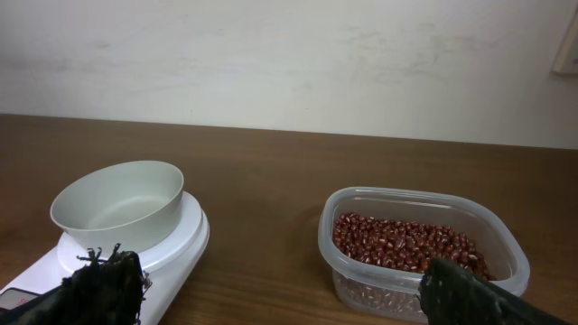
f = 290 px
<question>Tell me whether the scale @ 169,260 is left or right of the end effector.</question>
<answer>left</answer>
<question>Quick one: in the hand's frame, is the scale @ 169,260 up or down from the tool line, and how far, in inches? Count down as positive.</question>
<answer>5.2</answer>
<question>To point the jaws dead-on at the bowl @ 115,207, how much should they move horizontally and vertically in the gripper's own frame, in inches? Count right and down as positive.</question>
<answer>-7.8, 4.5</answer>
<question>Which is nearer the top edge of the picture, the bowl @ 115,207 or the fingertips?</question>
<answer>the bowl @ 115,207</answer>
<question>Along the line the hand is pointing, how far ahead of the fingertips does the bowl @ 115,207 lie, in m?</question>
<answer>0.210</answer>
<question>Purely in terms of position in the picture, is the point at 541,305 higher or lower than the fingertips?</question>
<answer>lower</answer>
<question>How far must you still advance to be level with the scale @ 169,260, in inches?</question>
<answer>5.6</answer>
